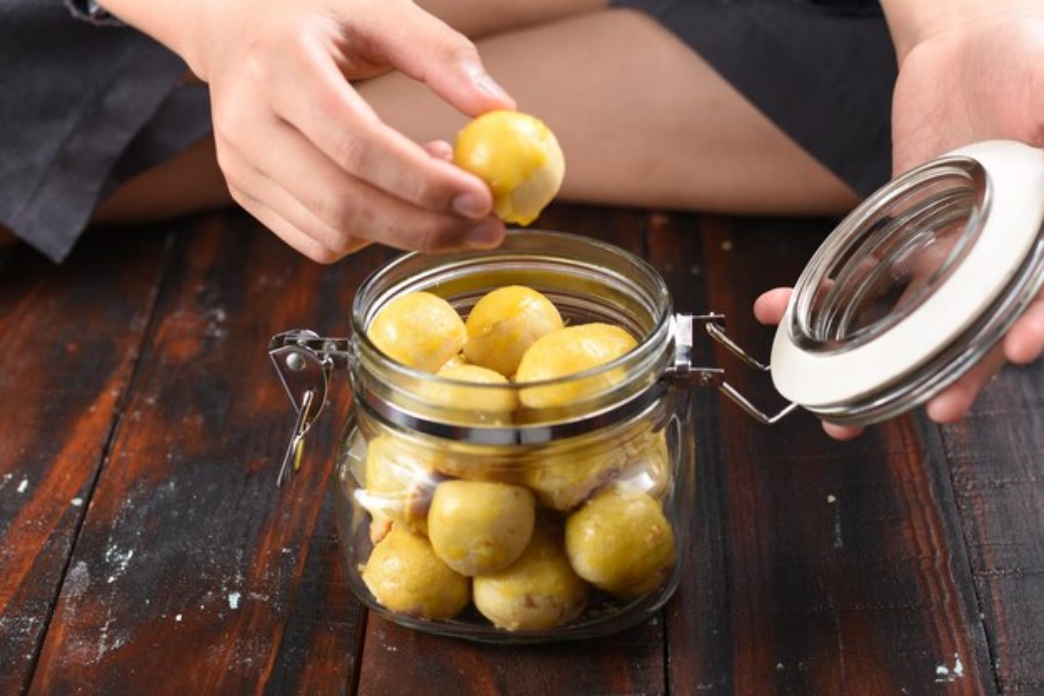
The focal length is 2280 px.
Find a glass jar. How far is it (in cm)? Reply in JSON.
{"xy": [517, 459], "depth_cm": 65.3}
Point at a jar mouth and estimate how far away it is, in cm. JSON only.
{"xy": [569, 291], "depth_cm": 71.9}
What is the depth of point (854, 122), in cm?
89.9
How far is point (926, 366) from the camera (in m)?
0.63
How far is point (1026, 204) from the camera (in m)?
0.63
